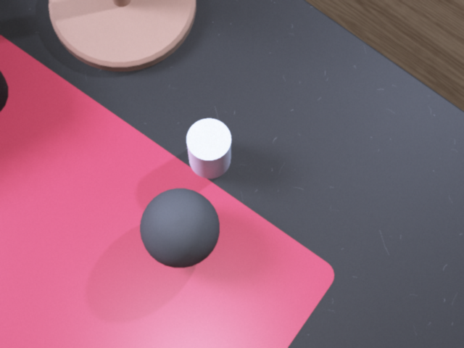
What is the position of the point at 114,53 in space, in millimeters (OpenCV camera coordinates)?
(-93, -95, 613)

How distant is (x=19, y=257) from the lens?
576 mm

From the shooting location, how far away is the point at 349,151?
604 mm

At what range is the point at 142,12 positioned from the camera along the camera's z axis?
2.049ft

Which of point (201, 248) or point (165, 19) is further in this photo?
point (165, 19)

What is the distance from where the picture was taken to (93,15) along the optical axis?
623 millimetres

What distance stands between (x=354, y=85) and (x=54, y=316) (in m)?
0.290

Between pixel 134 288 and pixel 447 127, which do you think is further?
pixel 447 127

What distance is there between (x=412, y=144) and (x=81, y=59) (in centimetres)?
26.9

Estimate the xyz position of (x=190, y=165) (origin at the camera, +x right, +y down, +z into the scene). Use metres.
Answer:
(-0.032, -0.006, 0.599)

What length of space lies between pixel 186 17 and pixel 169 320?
9.38 inches

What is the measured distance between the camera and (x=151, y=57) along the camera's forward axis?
613mm

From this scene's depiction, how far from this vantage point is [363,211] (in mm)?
589

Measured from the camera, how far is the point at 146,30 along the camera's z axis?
61.9cm

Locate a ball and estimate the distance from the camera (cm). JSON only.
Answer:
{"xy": [180, 228], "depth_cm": 52.6}

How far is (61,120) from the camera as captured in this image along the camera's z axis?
0.610 metres

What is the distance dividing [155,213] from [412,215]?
19.7cm

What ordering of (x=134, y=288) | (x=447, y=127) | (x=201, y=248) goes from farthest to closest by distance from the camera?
(x=447, y=127) → (x=134, y=288) → (x=201, y=248)
